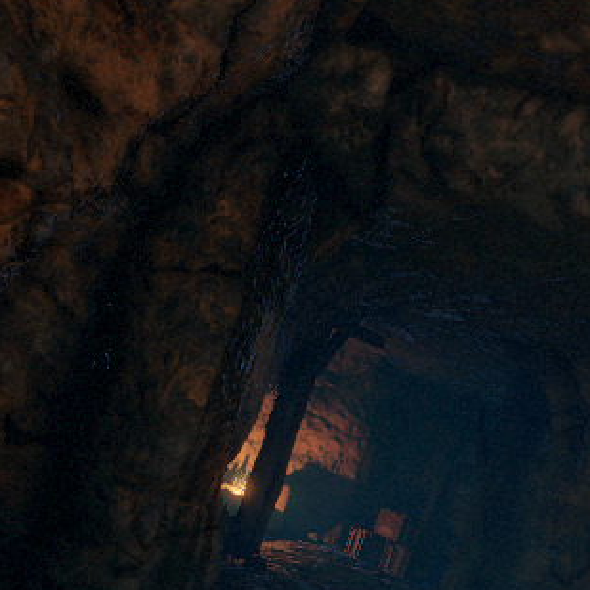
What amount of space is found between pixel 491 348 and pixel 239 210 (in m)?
6.46

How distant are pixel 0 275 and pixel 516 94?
429 centimetres

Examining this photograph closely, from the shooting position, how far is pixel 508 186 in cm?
576

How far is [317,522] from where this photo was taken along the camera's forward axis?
1360 cm

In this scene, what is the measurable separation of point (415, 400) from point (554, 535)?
6.15 m

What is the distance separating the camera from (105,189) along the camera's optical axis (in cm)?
446

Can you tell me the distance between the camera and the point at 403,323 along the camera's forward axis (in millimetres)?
10808

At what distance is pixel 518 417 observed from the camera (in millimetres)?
10884

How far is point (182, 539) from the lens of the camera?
16.9ft

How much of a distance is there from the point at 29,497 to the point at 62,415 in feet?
2.54

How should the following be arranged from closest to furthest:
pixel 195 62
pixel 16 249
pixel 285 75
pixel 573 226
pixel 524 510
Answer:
pixel 16 249 < pixel 195 62 < pixel 285 75 < pixel 573 226 < pixel 524 510

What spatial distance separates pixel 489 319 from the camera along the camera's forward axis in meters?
8.91

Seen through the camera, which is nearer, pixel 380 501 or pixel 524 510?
pixel 524 510

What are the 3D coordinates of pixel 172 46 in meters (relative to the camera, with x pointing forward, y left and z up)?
(4.30, 0.78, 1.52)

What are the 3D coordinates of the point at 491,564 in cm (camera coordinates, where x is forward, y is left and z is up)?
(1067, -370, -505)

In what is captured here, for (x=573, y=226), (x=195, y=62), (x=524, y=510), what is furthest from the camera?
(x=524, y=510)

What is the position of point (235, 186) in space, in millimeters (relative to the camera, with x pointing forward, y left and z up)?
(5471, 498, 864)

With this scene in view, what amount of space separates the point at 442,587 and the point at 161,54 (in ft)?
35.2

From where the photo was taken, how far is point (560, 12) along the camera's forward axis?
15.3 feet

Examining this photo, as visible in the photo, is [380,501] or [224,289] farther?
[380,501]

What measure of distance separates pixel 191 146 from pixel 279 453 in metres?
5.47

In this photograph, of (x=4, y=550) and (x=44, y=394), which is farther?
(x=44, y=394)

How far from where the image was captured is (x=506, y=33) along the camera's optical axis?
16.3ft
